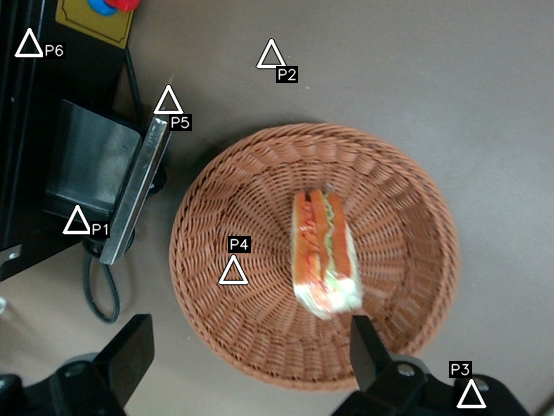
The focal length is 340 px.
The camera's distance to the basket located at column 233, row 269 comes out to 0.39 metres.
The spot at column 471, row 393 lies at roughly 0.09 metres from the camera.
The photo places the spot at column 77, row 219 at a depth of 0.33 metres.
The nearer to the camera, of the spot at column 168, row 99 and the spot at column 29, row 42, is the spot at column 29, row 42.
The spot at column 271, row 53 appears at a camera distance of 0.34 metres.
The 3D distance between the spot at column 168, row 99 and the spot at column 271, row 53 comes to 0.12 metres.
